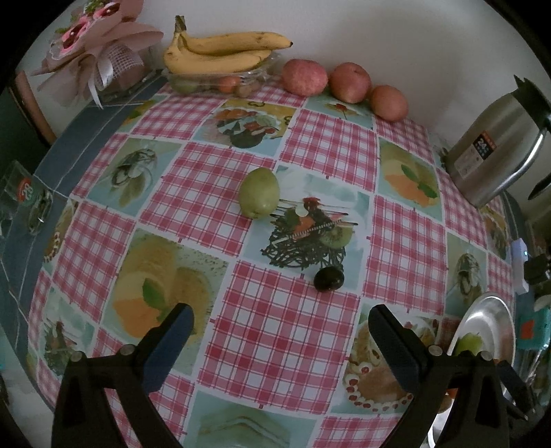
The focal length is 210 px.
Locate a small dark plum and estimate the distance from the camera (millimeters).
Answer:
[329,279], 174 millimeters

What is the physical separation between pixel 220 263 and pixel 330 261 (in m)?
0.105

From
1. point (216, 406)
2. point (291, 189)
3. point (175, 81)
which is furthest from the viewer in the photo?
point (175, 81)

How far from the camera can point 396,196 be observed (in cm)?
23.7

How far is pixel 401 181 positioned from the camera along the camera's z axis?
24.7 centimetres

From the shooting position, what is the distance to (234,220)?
0.208 m

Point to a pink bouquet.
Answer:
[93, 45]

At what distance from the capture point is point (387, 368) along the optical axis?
0.167 metres

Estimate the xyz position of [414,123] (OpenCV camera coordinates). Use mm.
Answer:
(277, -245, 317)

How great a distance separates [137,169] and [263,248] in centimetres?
20.1

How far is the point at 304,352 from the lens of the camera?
0.170 metres

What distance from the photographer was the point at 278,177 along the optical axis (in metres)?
0.230

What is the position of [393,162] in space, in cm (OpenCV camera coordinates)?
(16.5, -11.5, 25.8)

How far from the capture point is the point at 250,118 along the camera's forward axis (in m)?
0.261

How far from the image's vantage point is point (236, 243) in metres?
0.200

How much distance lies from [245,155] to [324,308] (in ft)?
0.630

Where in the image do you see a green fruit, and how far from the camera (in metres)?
(259, 192), 0.183 metres

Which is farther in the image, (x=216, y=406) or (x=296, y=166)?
(x=296, y=166)

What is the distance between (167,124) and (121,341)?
0.295m

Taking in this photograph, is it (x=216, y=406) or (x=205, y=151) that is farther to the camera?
(x=205, y=151)
